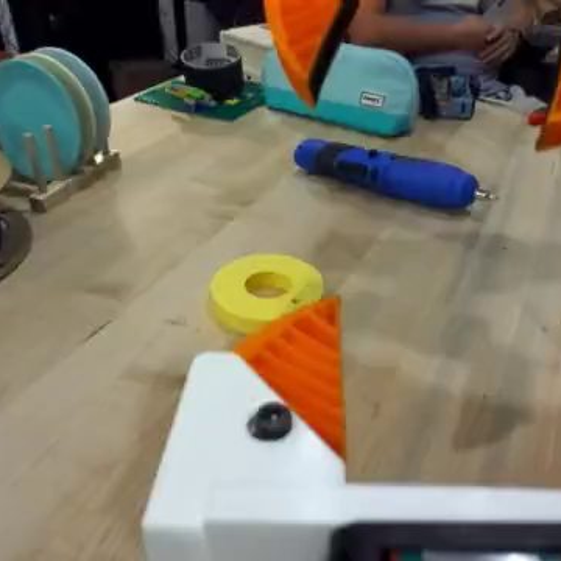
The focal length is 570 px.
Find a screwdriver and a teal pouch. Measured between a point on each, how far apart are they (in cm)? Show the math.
Screwdriver: at (427, 181), depth ~ 58.4 cm
Teal pouch: at (368, 100), depth ~ 75.3 cm
Difference across the image ~ 14.8 cm
Depth difference = 75.3 - 58.4 = 16.9 cm
Straight-line distance = sqrt(difference across the image**2 + depth difference**2) = sqrt(14.8**2 + 16.9**2) = 22.5 cm
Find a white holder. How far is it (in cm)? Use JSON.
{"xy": [45, 194], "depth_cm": 55.3}
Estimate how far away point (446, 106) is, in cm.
82.3
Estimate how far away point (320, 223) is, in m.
0.565
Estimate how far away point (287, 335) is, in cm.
16.9
